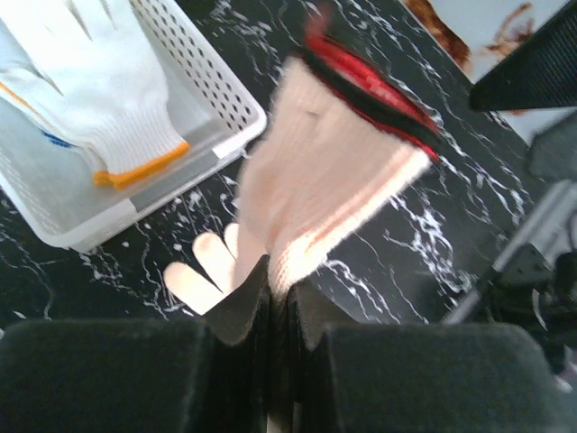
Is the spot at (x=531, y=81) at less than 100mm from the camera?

no

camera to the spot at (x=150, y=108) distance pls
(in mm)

345mm from the camera.

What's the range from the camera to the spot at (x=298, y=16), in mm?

Depth: 487mm.

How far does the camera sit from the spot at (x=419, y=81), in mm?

It's about 515mm away.

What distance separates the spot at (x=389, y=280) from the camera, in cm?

That's 40.9cm.

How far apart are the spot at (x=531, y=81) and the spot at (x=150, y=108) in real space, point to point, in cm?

About 30.9cm.

